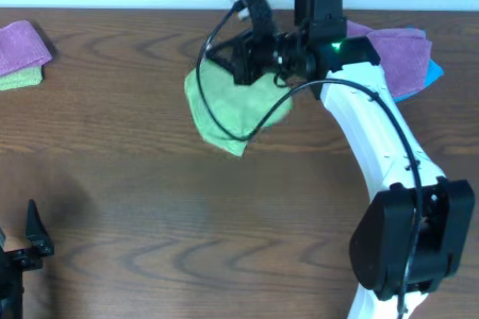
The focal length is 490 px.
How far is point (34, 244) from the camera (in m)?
0.71
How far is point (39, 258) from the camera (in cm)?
72.5
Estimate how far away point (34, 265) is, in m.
0.72
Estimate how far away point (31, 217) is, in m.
0.71
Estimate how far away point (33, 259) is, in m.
0.70
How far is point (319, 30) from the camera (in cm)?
62.8
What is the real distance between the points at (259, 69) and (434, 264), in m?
0.36
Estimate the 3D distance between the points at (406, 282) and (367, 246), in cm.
5.4
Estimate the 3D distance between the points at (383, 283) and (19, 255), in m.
0.47
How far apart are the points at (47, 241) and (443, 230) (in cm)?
51.2
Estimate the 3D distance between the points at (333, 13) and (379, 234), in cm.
30.4
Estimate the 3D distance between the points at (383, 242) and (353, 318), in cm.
19.2
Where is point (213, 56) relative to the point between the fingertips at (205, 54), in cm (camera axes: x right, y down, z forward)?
1.1, 0.6, -0.9
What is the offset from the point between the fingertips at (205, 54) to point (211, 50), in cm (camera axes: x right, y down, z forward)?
0.7, -0.3, -1.6
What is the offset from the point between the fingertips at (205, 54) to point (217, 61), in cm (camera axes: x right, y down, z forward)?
1.7, 1.4, -1.5
